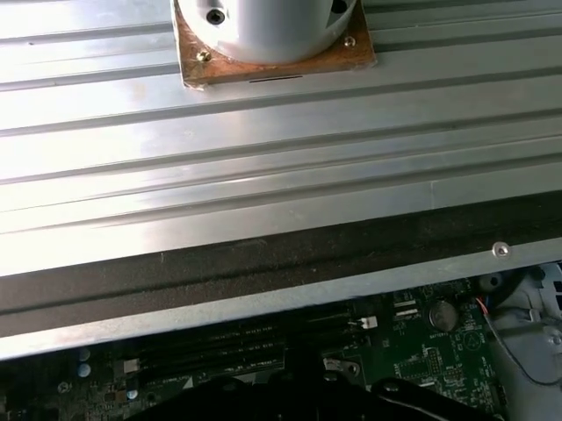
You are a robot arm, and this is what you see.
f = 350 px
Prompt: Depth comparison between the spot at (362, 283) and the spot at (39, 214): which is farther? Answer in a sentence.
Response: The spot at (39, 214) sits farther back.

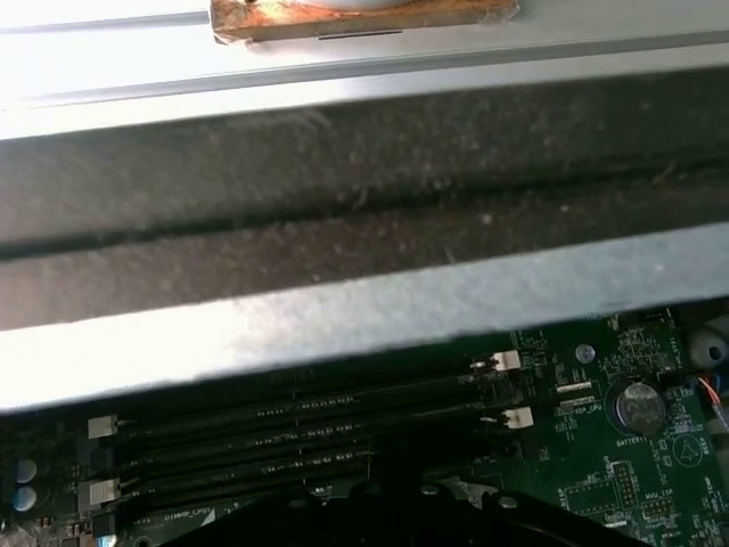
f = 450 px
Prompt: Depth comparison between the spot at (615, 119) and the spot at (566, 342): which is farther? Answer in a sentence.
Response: The spot at (566, 342) sits farther back.

